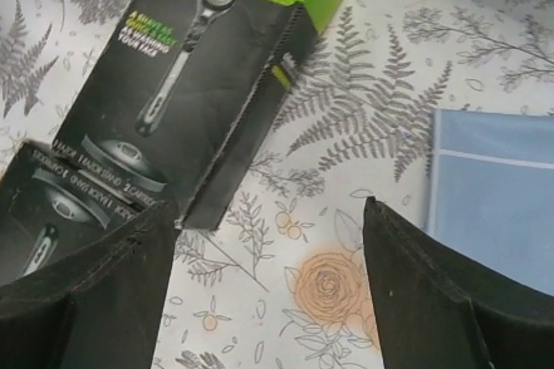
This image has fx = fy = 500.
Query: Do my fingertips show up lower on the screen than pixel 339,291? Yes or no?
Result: No.
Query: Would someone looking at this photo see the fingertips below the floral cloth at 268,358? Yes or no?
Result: No.
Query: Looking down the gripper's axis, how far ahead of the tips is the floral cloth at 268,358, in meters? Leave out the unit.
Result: 0.010
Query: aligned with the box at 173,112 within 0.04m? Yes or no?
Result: No.
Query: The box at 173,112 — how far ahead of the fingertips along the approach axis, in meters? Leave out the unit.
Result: 0.109
